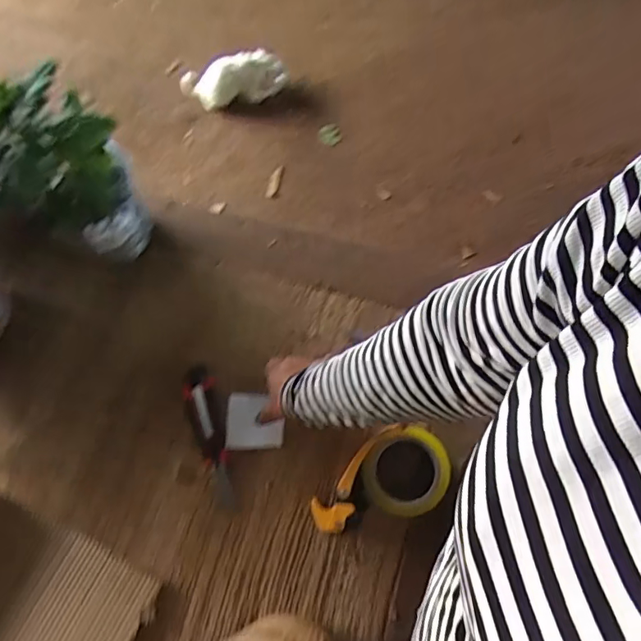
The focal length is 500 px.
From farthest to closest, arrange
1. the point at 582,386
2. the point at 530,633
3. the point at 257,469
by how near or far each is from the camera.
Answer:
1. the point at 257,469
2. the point at 582,386
3. the point at 530,633

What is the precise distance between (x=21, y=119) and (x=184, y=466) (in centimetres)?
42.4

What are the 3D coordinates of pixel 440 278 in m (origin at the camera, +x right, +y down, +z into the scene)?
(0.381, -0.126, 1.574)

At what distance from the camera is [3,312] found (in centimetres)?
73.3

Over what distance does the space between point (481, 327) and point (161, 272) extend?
561 millimetres

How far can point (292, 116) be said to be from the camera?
6.383 feet

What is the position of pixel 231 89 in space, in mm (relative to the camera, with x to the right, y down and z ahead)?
(-281, -730, 1689)

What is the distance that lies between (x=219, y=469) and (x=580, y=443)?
547 mm

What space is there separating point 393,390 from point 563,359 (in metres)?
0.231

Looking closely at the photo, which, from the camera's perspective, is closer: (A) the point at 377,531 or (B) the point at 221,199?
(A) the point at 377,531

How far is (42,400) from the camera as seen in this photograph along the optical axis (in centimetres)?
69.8

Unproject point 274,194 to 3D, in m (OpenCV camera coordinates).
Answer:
(-0.149, -0.413, 1.720)

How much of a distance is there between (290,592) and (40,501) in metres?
0.349

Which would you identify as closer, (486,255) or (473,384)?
(473,384)

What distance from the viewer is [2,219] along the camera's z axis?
713mm

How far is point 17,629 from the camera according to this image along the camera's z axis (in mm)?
592

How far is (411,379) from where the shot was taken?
1.363ft

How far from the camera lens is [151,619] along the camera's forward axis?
0.582m

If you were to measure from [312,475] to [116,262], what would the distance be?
420 mm

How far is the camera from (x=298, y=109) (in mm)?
1932

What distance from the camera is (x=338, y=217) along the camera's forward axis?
1538 mm

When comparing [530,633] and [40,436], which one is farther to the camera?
[40,436]

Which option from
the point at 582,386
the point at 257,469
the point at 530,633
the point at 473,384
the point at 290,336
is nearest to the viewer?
the point at 530,633
